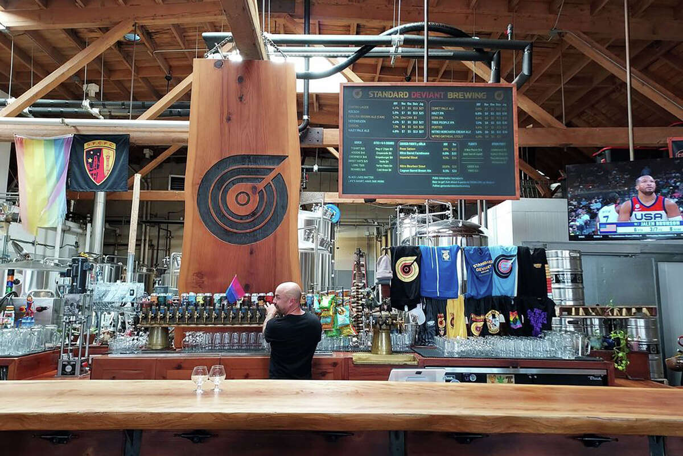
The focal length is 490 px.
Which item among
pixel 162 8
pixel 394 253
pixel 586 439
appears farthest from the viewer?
pixel 162 8

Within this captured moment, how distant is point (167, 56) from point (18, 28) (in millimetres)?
2493

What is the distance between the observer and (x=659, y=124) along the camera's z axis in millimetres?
9617

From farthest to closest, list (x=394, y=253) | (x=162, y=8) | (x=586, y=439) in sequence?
(x=162, y=8) > (x=394, y=253) > (x=586, y=439)

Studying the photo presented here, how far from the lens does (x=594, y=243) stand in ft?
25.0

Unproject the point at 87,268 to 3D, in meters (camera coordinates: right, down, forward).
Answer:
(-2.50, 0.40, 4.86)

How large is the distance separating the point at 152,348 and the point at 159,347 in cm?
6

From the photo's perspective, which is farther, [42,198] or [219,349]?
[42,198]

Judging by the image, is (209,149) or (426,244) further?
(426,244)

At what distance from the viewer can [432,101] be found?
4723mm

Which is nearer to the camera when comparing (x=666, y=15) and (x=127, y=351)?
(x=127, y=351)

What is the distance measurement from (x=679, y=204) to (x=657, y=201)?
203mm

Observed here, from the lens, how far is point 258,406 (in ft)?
6.23

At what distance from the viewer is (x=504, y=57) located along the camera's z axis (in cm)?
820

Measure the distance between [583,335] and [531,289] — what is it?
2.54 ft

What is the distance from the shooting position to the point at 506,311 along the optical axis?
18.8 ft

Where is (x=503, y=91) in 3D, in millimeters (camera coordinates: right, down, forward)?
(1547, -1302, 4727)

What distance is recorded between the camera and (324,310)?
177 inches

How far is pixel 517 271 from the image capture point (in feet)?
18.7

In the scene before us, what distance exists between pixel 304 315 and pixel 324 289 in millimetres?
7107

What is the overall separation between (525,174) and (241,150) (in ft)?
32.5

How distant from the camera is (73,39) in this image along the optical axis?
7.79m

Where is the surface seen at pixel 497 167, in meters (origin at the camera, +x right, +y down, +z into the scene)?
(1.46, -0.57, 4.63)
